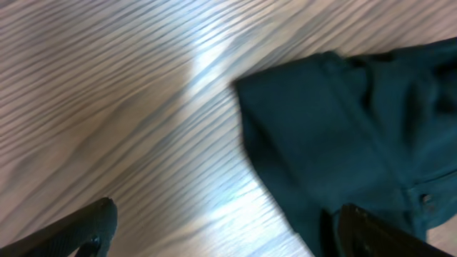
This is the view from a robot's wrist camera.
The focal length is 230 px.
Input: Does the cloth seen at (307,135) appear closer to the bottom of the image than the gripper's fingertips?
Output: No.
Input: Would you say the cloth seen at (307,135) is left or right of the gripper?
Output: Right.
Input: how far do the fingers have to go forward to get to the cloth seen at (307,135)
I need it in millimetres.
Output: About 77 mm.
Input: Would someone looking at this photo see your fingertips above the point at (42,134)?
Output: No.
